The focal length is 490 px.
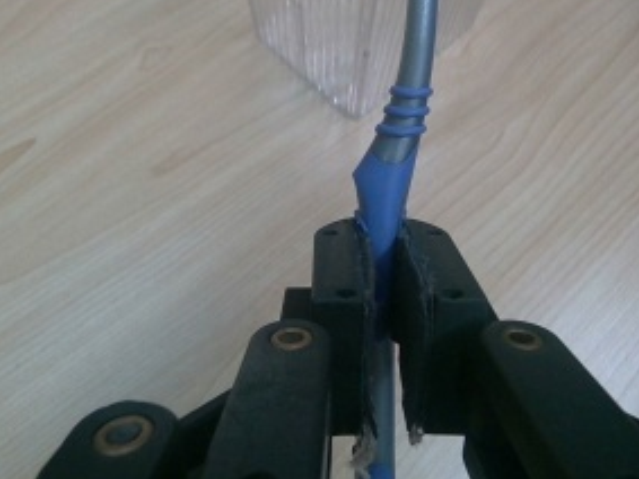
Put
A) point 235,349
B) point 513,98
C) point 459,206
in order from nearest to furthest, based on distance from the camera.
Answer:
point 235,349
point 459,206
point 513,98

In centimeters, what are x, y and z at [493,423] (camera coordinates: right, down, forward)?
(2.5, 2.7, 7.0)

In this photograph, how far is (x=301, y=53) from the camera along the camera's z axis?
0.779ft

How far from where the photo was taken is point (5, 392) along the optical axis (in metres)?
0.20

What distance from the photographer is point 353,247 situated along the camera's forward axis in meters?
0.09

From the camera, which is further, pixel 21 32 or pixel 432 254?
pixel 21 32

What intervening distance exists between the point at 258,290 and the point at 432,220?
8.8cm

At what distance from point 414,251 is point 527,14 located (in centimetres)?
24.6

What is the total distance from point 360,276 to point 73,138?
0.688 ft

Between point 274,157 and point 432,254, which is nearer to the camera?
point 432,254

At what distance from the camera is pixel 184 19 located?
268 millimetres

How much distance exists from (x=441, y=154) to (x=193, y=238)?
12.7 cm

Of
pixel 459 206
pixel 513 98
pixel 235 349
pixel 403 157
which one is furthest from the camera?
pixel 513 98

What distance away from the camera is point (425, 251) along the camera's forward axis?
0.09 meters

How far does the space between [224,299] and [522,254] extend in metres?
0.14

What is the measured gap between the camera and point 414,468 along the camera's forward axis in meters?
0.19

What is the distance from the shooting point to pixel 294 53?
0.24m

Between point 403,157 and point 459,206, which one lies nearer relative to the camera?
point 403,157

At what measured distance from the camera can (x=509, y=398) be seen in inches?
2.44

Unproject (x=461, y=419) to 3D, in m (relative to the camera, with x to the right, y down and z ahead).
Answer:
(0.024, 0.030, 0.081)

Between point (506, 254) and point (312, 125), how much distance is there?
0.371 feet

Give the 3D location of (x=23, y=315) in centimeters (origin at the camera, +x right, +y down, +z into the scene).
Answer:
(-12.7, 3.3, 21.2)

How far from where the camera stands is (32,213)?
22.7cm
